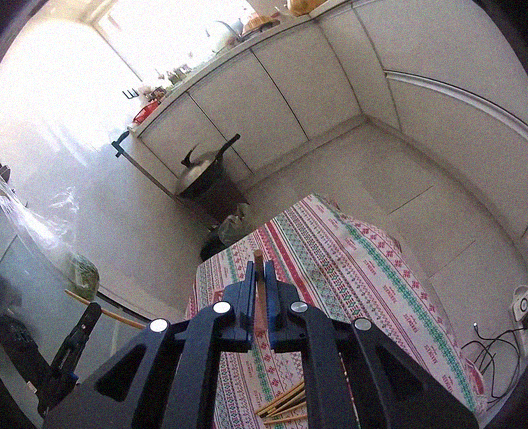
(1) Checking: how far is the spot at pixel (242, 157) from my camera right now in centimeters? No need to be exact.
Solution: 119 centimetres
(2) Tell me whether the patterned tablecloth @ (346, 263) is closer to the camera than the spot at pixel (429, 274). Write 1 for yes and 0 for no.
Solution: 1
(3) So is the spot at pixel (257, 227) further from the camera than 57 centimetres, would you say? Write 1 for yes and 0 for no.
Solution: 1
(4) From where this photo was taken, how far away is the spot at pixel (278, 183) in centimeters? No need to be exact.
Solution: 121 centimetres
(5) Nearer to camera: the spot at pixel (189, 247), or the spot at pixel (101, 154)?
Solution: the spot at pixel (101, 154)
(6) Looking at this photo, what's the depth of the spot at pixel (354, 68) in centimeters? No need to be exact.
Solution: 75 centimetres
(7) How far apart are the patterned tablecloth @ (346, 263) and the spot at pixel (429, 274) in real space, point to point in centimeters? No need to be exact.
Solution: 35 centimetres
